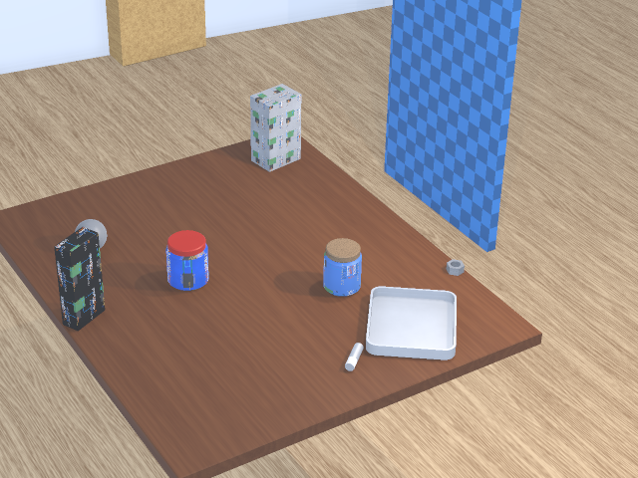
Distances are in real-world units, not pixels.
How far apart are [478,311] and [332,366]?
34.1 cm

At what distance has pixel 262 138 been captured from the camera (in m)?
3.079

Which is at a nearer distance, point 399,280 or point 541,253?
point 399,280

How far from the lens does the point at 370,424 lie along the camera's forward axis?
3399mm

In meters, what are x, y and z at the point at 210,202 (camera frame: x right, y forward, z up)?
(-0.239, 2.994, 0.080)

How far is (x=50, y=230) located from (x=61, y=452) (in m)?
0.675

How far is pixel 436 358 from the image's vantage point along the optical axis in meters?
2.545

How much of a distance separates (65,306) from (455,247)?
5.700 ft

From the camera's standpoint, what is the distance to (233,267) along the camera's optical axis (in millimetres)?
2787

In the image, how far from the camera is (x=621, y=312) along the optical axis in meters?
3.812

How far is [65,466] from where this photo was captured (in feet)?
10.678

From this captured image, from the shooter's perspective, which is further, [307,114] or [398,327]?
[307,114]

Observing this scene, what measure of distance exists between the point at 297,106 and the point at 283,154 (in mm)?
120

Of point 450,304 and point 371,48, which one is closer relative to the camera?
point 450,304

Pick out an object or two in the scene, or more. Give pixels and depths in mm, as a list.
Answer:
- tray (412, 323): 2634 mm

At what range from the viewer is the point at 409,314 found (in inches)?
104.67

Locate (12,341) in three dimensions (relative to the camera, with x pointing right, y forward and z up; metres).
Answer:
(-0.827, 3.656, -0.276)

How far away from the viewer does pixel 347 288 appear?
2.692 metres
